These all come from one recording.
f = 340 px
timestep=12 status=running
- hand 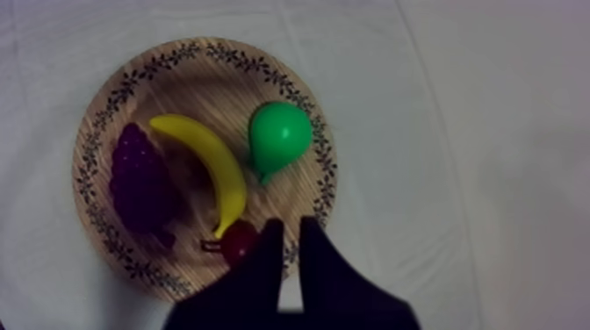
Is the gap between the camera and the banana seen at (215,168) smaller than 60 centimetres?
yes

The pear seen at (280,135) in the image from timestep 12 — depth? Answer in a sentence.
I'd estimate 34.2 centimetres.

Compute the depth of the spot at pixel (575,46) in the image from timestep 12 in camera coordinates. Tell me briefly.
30.7 centimetres, roughly.

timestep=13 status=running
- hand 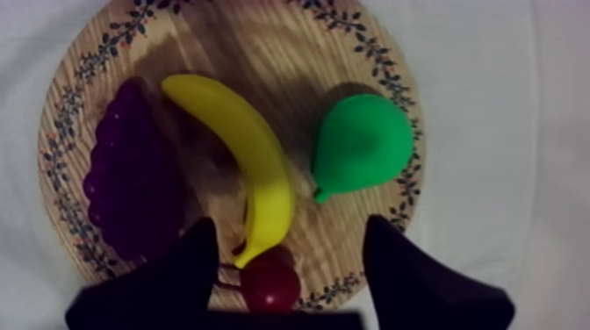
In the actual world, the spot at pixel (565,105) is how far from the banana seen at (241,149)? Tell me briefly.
roughly 37.1 centimetres

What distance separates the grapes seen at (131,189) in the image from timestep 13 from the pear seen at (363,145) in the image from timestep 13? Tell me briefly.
14.4 centimetres

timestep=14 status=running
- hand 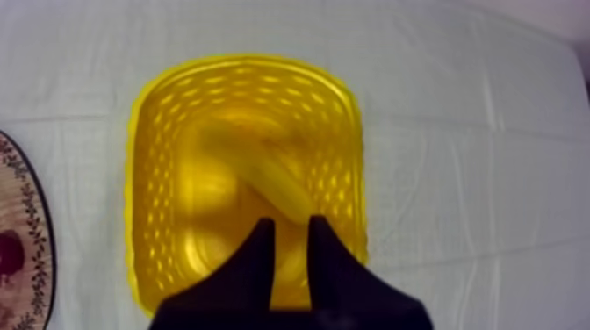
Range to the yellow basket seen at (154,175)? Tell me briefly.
Estimated at 26.9 centimetres.

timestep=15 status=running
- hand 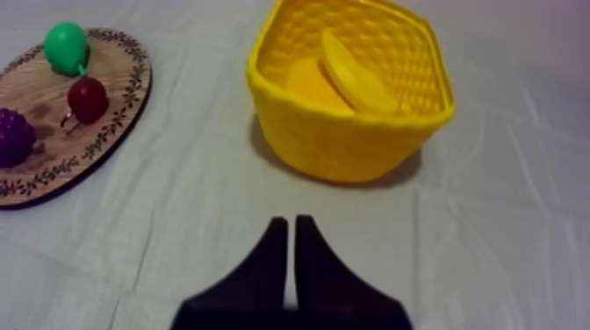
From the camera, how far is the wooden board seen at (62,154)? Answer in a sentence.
That's 29.9 centimetres.

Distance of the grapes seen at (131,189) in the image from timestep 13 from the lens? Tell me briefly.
18.1 centimetres or so.

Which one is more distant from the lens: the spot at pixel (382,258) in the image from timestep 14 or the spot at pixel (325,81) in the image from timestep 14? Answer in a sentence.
I think the spot at pixel (382,258) in the image from timestep 14.

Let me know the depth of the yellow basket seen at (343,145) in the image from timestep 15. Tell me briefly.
About 26.8 centimetres.

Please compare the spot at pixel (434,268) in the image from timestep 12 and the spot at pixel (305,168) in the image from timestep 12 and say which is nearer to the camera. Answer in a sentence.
The spot at pixel (305,168) in the image from timestep 12 is the nearer one.

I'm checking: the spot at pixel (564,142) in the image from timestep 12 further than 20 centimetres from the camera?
yes

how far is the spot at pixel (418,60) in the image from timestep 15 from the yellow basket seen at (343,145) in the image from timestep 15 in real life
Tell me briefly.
Roughly 17.0 centimetres.

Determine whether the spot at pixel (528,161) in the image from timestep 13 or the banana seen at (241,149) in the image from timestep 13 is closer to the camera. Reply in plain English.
Looks like the banana seen at (241,149) in the image from timestep 13.

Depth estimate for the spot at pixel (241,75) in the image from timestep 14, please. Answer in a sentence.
The depth is 27.3 centimetres.

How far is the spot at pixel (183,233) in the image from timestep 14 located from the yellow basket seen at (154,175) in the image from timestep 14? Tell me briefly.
Around 6.8 centimetres.

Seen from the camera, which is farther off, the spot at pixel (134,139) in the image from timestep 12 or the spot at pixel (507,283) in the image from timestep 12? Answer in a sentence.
The spot at pixel (507,283) in the image from timestep 12 is the more distant one.

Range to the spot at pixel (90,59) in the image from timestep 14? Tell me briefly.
32.0 centimetres, roughly.

